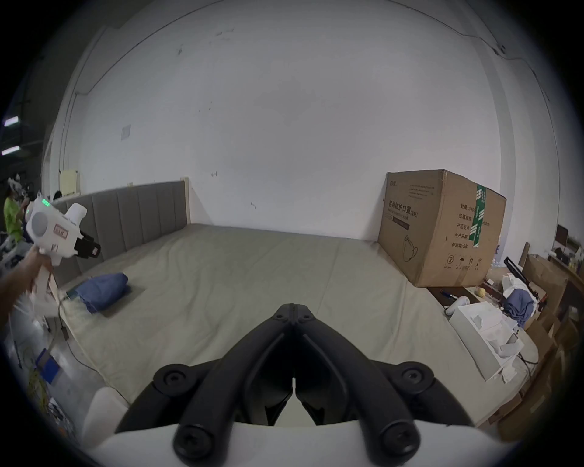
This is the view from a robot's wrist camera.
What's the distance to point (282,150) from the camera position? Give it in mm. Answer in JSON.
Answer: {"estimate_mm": 1100}
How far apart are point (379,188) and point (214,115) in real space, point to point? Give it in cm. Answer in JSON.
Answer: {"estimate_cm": 135.7}
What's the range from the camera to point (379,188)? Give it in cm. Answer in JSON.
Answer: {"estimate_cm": 108.3}
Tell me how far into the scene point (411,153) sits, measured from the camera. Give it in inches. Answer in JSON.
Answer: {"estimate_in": 37.9}
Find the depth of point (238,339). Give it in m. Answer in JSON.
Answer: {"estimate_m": 0.356}
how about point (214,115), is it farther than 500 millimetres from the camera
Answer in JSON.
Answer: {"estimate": true}
